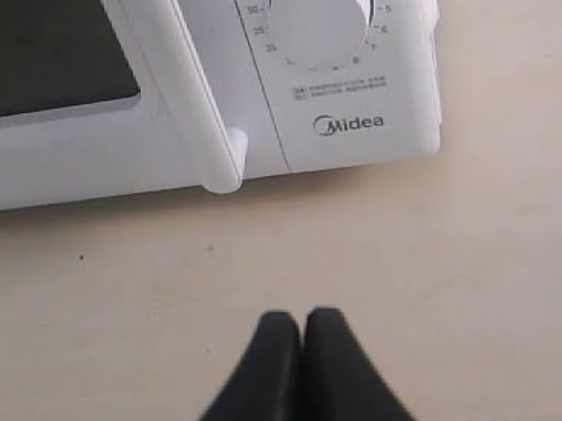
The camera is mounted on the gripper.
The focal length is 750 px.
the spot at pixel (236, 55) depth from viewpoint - 36.1 cm
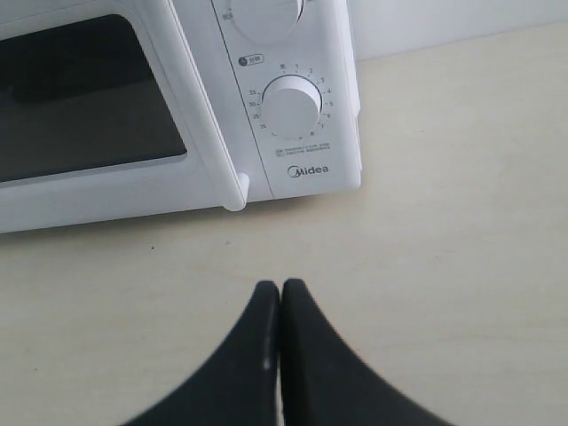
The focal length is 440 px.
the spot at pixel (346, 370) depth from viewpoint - 7.4 cm
